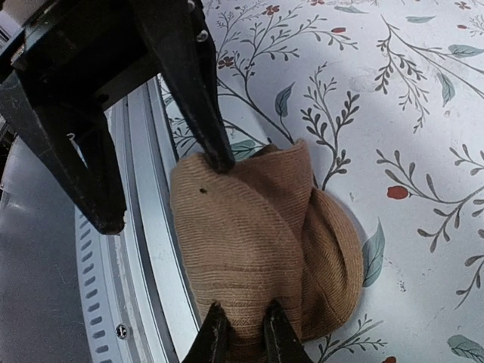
If the arm slides the tan roll at (257, 235) to the left in the image, does that move it away from or toward the metal rail at (140, 250)? Answer: Toward.
If the arm picks up the tan roll at (257, 235) and sets it down on the metal rail at (140, 250), is its sideways motion in the image leftward? Answer: Yes.
